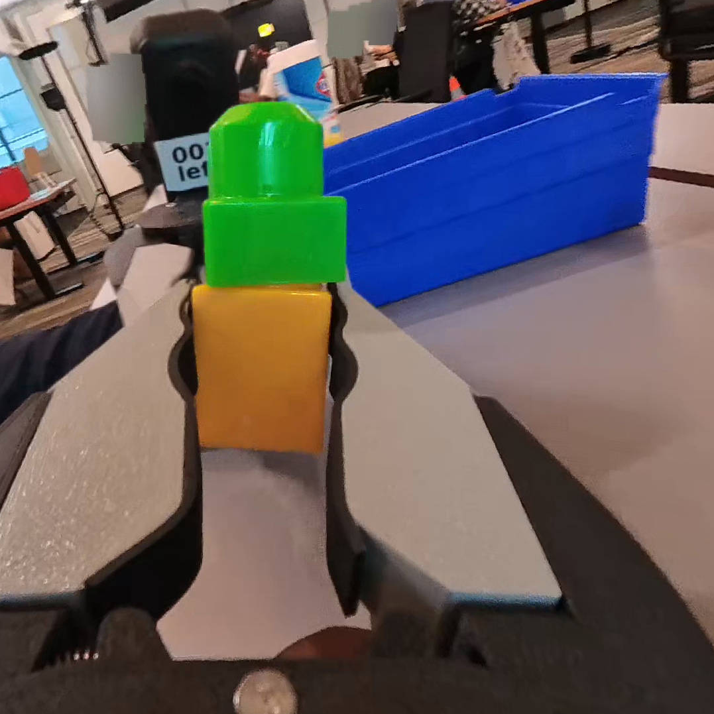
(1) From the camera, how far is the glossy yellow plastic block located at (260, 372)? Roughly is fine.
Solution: roughly 12 cm
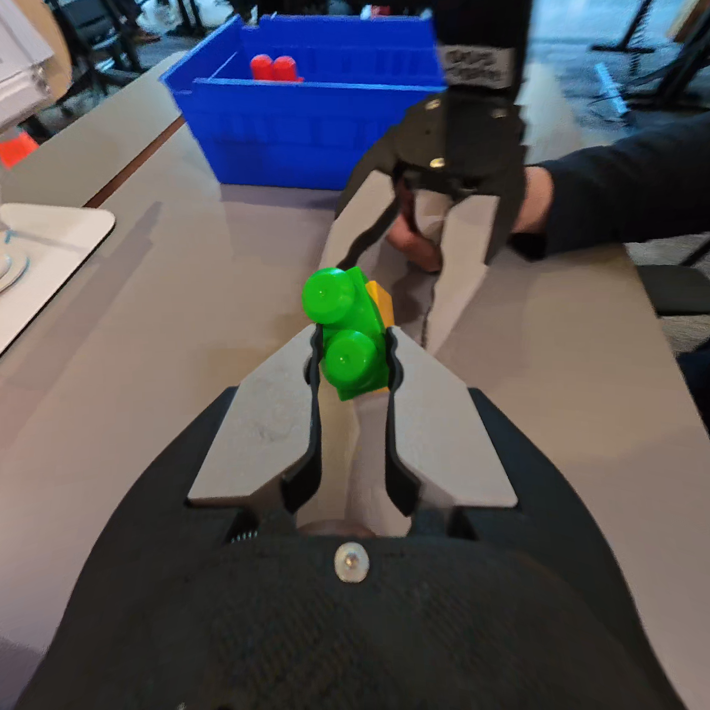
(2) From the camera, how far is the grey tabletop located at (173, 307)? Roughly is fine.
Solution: roughly 27 cm
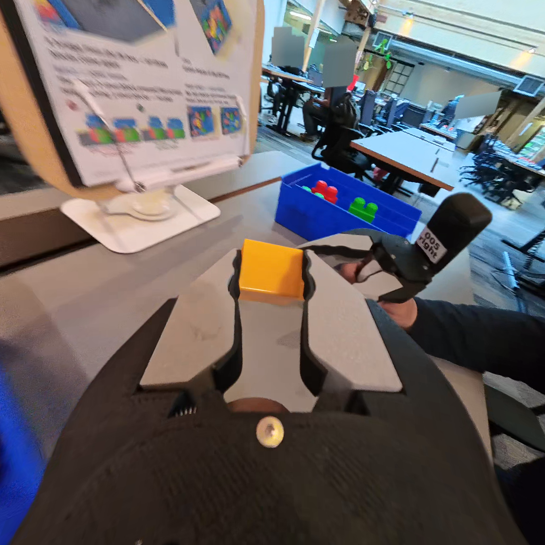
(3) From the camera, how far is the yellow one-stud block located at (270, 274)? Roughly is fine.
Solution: roughly 14 cm
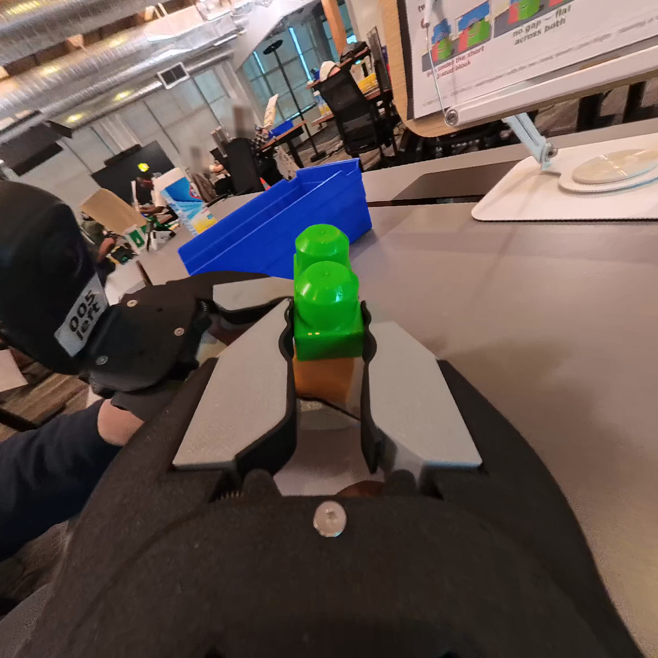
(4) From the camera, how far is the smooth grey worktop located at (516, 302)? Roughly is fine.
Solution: roughly 23 cm
